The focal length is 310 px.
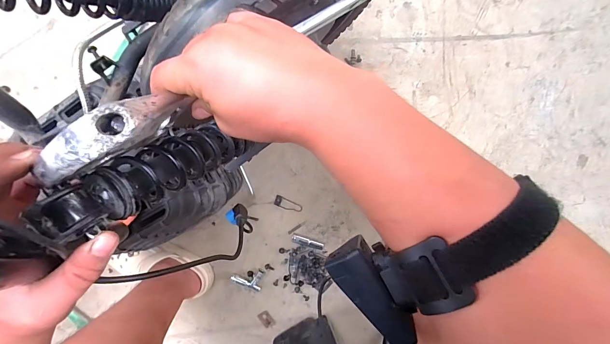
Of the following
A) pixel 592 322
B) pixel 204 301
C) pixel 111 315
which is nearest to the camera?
pixel 592 322

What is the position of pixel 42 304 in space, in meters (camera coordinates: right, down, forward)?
(-0.164, 0.082, 0.193)

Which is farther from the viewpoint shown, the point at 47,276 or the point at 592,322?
the point at 47,276

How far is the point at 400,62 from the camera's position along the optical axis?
2.263 feet

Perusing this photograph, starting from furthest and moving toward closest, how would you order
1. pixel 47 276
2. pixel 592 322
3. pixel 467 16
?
pixel 467 16 > pixel 47 276 > pixel 592 322

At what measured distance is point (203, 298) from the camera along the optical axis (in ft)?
2.546

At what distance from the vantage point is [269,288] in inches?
30.41

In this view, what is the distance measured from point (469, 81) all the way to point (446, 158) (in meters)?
0.632

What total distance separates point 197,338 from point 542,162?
3.079ft

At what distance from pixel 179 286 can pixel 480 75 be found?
0.787 m

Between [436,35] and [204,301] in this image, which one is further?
[204,301]

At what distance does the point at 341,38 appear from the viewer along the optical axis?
683 mm

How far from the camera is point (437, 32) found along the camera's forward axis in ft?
2.235

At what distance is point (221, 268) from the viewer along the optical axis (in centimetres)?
77.2

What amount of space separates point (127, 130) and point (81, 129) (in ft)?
0.073

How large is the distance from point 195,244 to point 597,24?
103.1cm

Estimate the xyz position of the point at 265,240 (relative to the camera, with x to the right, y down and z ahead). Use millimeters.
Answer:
(-98, 168, 760)

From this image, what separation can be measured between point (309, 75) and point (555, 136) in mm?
757

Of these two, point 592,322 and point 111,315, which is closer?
point 592,322

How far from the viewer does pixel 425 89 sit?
2.277 feet

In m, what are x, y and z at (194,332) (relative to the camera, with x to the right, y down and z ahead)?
(-0.284, 0.411, 0.794)

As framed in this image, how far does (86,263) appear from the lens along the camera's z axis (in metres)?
0.197

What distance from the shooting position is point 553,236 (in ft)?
0.472
